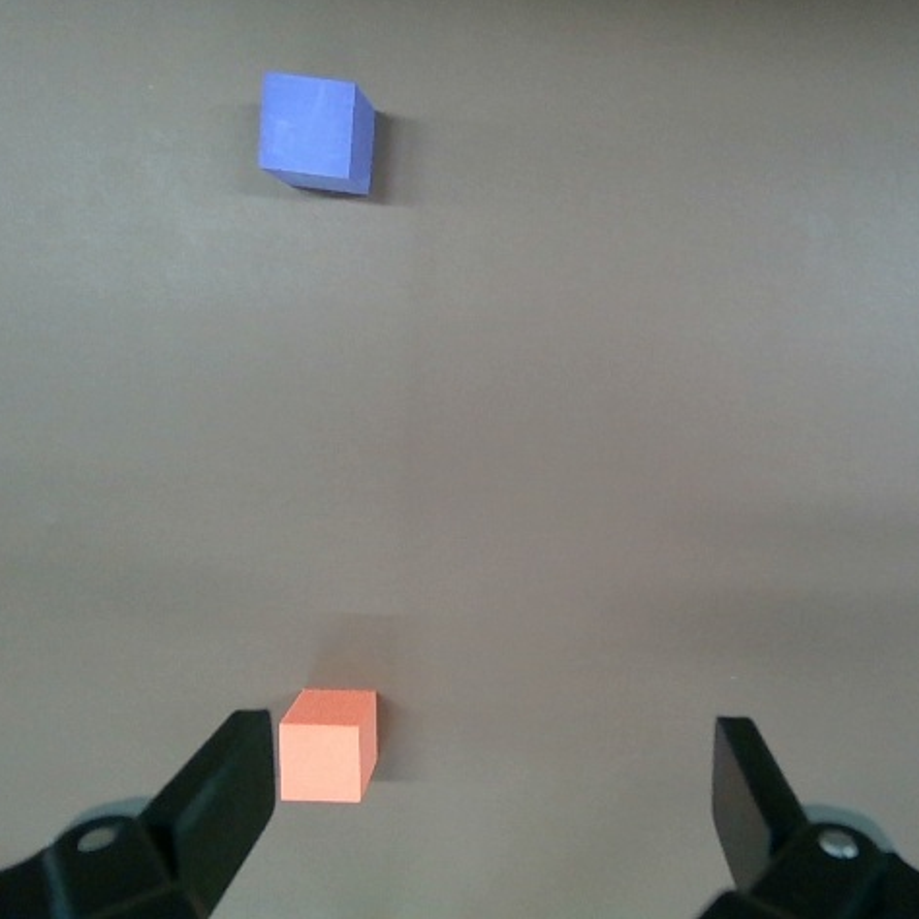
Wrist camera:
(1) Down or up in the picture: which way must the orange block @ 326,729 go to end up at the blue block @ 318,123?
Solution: up
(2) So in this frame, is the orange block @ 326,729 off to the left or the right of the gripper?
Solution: left
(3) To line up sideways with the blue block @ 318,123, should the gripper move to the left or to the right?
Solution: left
